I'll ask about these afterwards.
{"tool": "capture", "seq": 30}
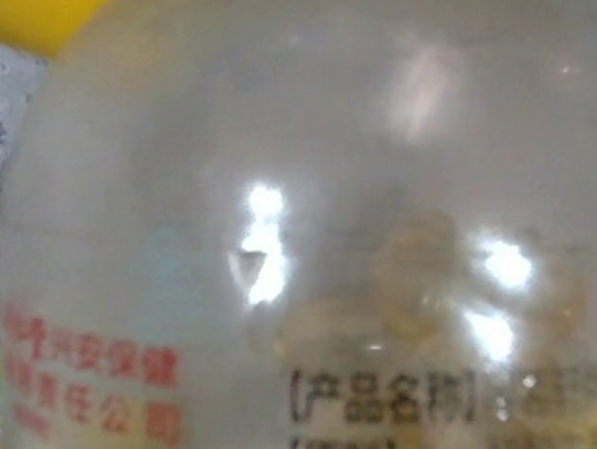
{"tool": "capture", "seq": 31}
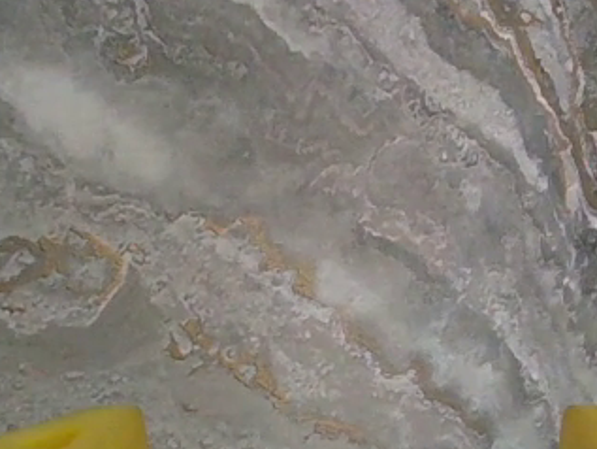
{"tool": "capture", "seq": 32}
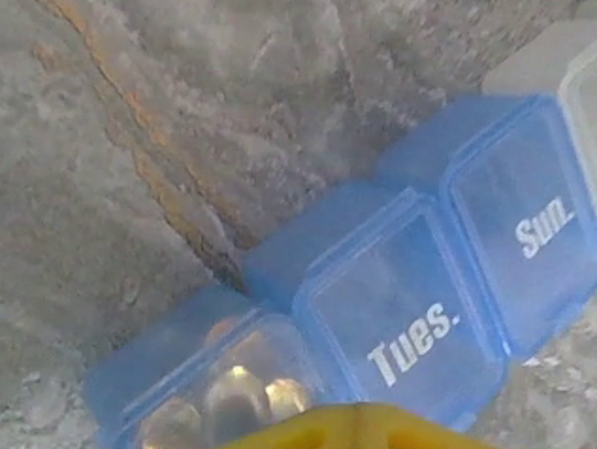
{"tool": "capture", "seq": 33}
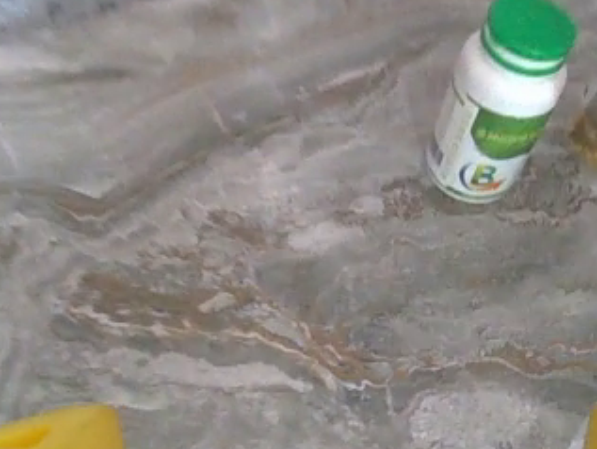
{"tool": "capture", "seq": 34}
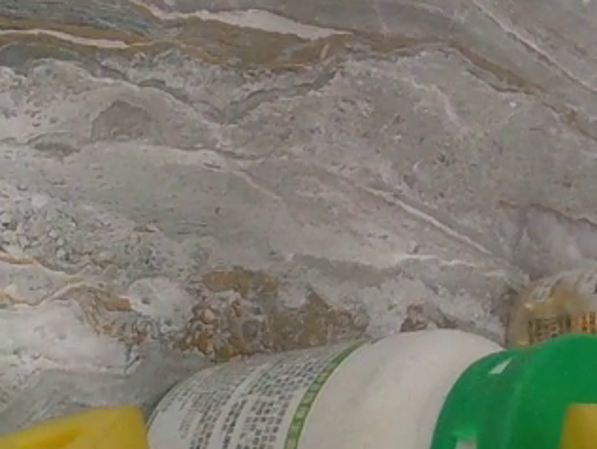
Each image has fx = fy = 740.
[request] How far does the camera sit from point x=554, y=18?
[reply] 12.9 inches
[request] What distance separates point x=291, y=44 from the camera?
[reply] 9.1 inches
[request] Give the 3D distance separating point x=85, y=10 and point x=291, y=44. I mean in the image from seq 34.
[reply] 2.6 inches
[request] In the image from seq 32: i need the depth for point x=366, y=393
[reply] 4.2 inches
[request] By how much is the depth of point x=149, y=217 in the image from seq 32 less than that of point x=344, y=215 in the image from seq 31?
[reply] 1.4 inches
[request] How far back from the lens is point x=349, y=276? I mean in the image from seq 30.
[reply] 1.7 inches
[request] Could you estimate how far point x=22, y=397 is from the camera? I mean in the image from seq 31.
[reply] 4.8 inches
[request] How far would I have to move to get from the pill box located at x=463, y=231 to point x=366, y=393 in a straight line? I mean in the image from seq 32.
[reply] 1.1 inches
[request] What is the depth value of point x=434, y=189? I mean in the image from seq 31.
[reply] 6.1 inches
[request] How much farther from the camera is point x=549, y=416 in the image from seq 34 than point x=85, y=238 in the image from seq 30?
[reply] 1.9 inches
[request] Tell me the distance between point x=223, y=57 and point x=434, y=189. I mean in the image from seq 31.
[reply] 2.0 inches
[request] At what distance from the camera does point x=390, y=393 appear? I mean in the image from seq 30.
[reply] 1.7 inches
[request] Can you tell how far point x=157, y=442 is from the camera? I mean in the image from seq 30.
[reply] 1.8 inches
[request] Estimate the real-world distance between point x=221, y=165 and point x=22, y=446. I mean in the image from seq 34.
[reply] 5.2 inches
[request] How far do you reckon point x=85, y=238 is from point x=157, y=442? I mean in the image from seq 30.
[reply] 0.5 inches
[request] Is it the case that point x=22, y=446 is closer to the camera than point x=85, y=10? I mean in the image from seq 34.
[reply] yes
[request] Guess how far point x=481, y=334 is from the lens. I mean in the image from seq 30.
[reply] 1.7 inches
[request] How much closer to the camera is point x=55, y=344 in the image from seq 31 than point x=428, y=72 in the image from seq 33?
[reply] 12.6 inches
